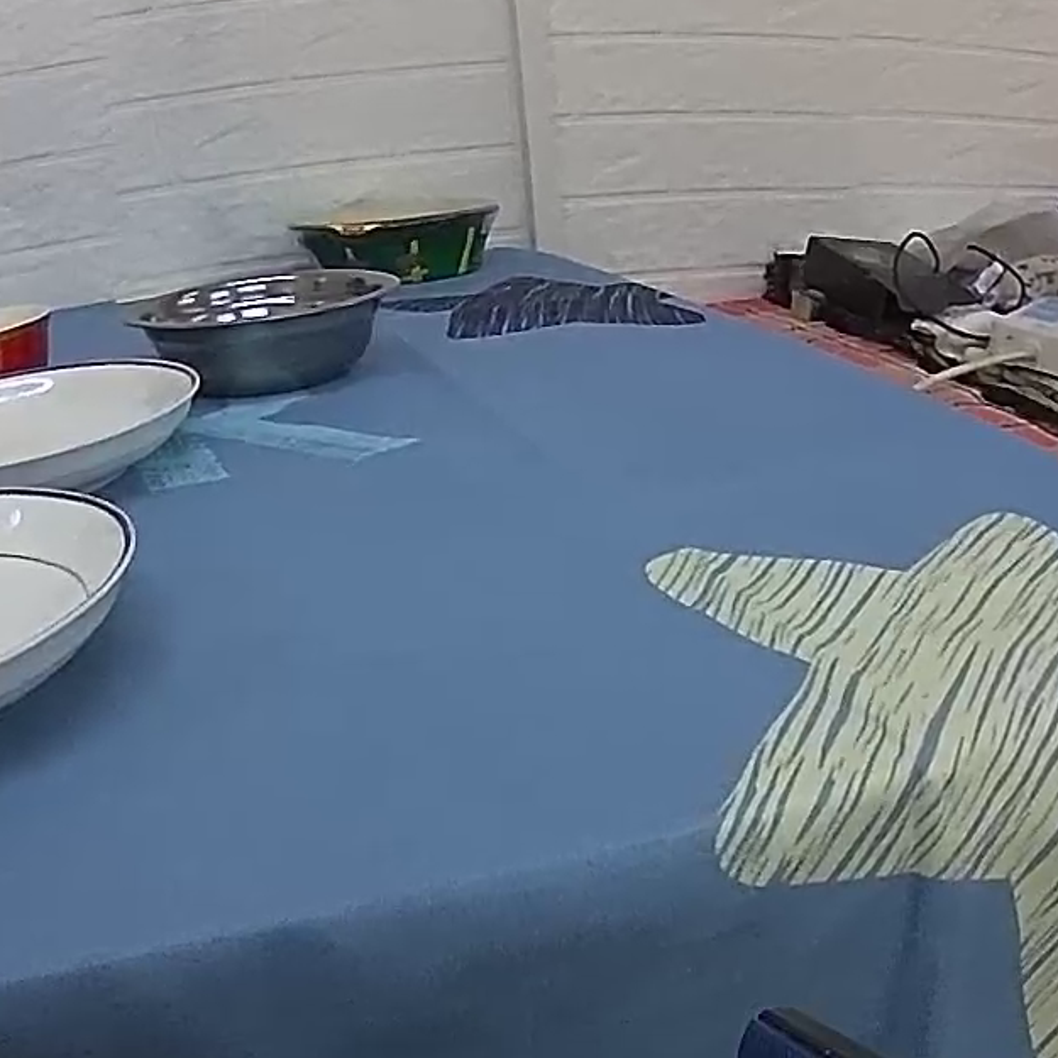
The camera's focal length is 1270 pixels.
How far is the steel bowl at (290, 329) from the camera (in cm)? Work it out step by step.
Physical size ≈ 11.3 cm
Opposite edges: (152, 346), (373, 323)
Size in pixels = √((373 - 152)² + (346 - 323)²) = 222 px
Depth = focal length × physical size / size in pixels = 1270 × 11.3 / 222 = 64.6 cm
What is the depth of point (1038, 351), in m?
0.867
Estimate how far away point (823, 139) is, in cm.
109.2
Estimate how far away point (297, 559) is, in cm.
42.6
